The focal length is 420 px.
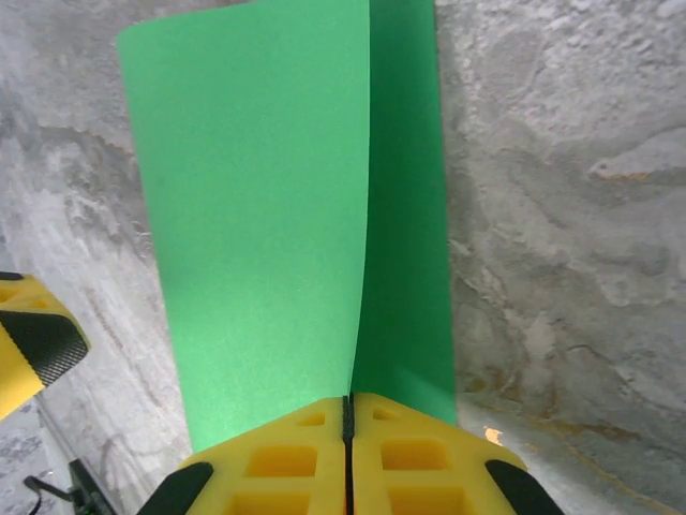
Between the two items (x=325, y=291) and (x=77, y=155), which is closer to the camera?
(x=325, y=291)

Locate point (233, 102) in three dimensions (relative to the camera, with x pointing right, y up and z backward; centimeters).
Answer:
(-3.4, 4.7, -12.6)

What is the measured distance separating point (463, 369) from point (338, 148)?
0.198ft

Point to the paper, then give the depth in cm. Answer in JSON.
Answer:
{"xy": [257, 215], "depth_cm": 12.8}

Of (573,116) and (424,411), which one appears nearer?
(573,116)

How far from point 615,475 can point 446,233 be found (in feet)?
0.185

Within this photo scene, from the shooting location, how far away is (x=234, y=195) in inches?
5.28

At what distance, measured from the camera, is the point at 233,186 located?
13.4 cm

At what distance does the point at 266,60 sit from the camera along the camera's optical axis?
0.112 meters

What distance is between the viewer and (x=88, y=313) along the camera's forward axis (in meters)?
0.313

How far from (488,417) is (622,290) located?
4.1 centimetres

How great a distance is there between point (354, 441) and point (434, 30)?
0.261 ft

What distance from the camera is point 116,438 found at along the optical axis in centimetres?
33.6

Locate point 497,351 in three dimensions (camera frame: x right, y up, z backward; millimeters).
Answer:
(33, -20, -89)

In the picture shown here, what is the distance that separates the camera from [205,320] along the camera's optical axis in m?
0.164

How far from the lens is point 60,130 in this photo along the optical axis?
269 millimetres

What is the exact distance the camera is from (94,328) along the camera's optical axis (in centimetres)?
31.0

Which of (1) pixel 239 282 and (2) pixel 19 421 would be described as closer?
(1) pixel 239 282
